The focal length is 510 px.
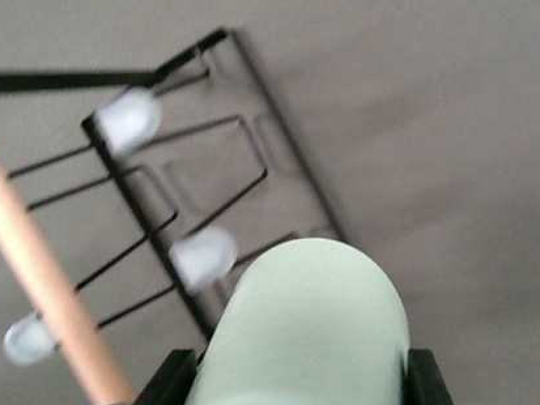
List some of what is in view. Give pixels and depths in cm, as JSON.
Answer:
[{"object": "green cup", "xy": [301, 342], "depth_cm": 12.8}]

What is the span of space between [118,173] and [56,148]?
5.4 centimetres

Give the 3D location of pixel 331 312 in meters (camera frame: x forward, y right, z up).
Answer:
(0.141, 0.017, -0.031)

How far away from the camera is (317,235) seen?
0.35 metres

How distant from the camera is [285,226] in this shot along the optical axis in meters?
0.36

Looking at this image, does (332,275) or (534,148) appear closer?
(332,275)

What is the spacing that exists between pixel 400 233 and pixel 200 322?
0.540 ft

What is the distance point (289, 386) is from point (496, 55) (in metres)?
0.26

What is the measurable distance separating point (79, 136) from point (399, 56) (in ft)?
0.78

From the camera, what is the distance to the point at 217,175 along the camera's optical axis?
0.36m

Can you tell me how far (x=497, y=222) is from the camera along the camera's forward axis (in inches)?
12.52

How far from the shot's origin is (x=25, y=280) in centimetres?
19.9

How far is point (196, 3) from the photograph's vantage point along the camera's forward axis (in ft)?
1.12

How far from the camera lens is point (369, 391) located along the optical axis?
0.12 meters

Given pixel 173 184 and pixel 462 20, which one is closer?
pixel 462 20

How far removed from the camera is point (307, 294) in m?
0.15

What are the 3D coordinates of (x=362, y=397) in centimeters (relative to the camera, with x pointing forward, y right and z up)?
(11.5, 2.1, -4.5)

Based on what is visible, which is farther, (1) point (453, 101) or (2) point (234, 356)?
(1) point (453, 101)
